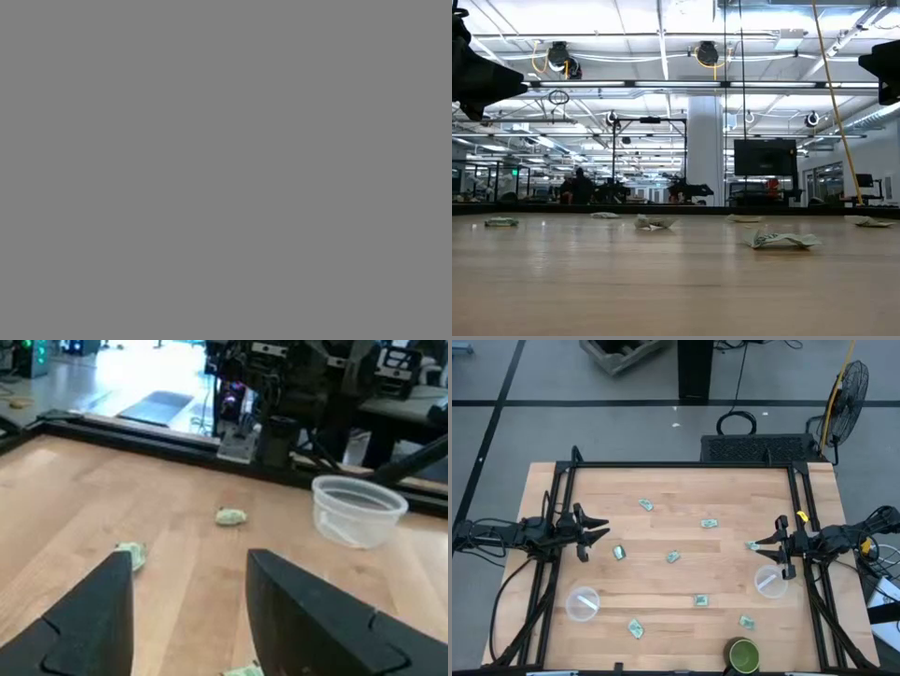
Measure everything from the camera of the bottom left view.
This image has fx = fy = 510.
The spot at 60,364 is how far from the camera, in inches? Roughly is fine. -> Roughly 199 in.
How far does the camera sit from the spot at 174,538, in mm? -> Roughly 540 mm.
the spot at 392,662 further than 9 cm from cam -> Nope.
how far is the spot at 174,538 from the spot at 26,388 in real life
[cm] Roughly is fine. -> Roughly 435 cm.
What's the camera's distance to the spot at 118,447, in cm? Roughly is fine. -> Roughly 79 cm.
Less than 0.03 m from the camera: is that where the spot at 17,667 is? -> Nope.
